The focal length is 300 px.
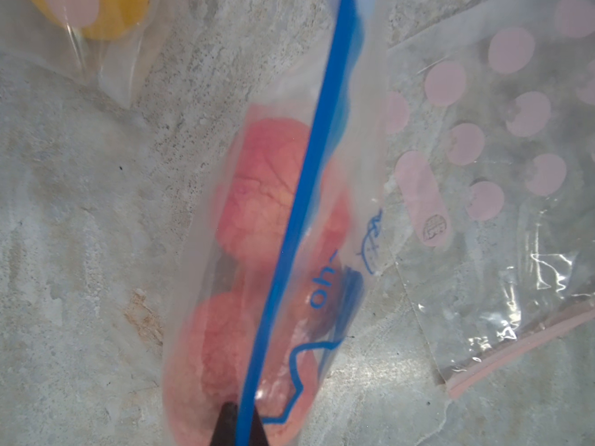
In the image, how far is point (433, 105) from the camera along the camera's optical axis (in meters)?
0.222

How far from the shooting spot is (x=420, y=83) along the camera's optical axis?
0.715 ft

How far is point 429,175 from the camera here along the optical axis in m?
0.225

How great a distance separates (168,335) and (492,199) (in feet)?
0.782

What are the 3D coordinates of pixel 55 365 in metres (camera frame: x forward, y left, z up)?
(0.166, 0.158, -0.087)

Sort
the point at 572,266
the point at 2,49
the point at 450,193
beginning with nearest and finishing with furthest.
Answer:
the point at 2,49 → the point at 450,193 → the point at 572,266

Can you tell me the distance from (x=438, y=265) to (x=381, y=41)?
0.472 feet

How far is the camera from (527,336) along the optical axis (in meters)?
0.257

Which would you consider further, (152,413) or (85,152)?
(152,413)

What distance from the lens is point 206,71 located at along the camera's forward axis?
18.1 cm

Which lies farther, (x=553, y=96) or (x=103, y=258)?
(x=553, y=96)

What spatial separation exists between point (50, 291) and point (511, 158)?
317mm

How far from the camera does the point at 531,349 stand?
259mm

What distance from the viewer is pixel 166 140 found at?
0.177m

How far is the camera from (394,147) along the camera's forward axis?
0.217m

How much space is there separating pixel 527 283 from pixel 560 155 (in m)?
0.086

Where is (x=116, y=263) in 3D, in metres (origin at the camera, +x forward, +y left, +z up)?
(0.173, 0.115, -0.024)

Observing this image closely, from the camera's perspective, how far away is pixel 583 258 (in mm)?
264

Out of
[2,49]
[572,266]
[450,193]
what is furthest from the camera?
[572,266]

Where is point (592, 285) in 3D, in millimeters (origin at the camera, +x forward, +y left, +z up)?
(268, -212, -45)

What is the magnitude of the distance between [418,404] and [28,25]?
0.344 metres

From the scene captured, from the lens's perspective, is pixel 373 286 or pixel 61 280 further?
pixel 373 286

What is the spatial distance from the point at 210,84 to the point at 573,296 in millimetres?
297
